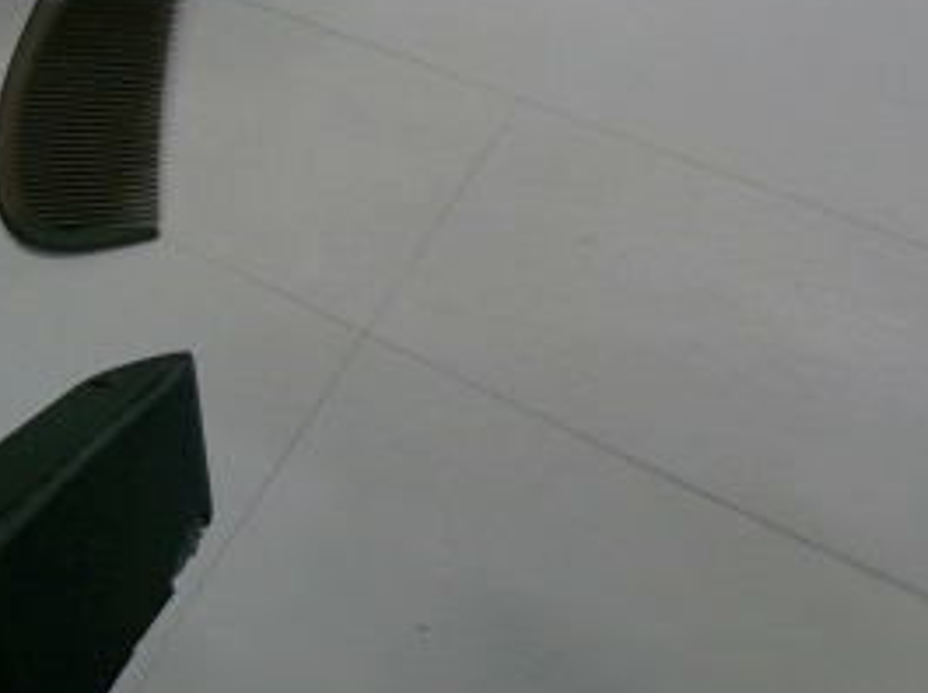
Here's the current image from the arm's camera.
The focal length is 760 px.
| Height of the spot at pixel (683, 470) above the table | 0.0 inches |
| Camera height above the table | 7.2 inches |
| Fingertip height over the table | 3.1 inches |
